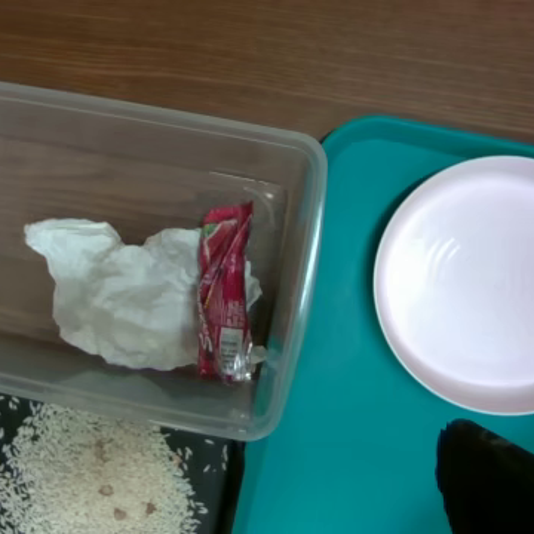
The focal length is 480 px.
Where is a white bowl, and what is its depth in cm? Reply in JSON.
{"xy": [508, 269], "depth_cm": 36.4}
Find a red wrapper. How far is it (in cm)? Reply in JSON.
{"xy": [224, 238], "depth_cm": 35.6}
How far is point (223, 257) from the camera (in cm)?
34.7
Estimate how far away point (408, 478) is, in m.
0.367
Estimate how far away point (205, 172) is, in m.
0.382
